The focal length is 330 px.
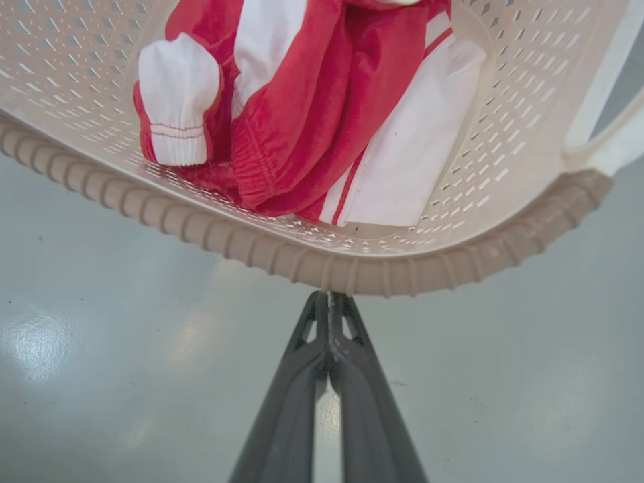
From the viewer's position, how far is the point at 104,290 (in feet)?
0.896

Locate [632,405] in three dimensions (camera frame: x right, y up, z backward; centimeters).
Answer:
(21.3, -11.2, -21.1)

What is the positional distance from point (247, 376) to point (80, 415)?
6.04 inches

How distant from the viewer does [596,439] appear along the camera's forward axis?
211 millimetres

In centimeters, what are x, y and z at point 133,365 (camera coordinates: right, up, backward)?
(-15.5, -10.2, -26.4)

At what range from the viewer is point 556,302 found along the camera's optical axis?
22.7cm

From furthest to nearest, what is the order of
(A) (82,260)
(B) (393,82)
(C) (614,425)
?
(A) (82,260)
(C) (614,425)
(B) (393,82)

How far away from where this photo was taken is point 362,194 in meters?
0.178

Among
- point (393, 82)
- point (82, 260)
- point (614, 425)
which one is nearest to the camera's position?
point (393, 82)

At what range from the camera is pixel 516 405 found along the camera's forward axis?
0.727 ft

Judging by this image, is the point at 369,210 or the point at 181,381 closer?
the point at 369,210

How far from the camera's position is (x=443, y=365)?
234 millimetres

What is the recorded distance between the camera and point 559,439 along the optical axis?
21.5cm

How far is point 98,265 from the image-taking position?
27.5 cm

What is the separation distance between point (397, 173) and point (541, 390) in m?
0.184

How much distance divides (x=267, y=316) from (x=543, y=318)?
20.1 cm

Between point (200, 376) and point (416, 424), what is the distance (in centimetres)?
16.8

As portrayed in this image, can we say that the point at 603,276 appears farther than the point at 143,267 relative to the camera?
No

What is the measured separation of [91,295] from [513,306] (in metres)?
0.331

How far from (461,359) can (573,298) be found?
3.47 inches

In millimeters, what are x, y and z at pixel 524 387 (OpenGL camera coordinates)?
(142, -102, -222)

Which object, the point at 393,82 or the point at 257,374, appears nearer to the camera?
the point at 393,82

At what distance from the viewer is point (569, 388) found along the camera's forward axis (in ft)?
0.715
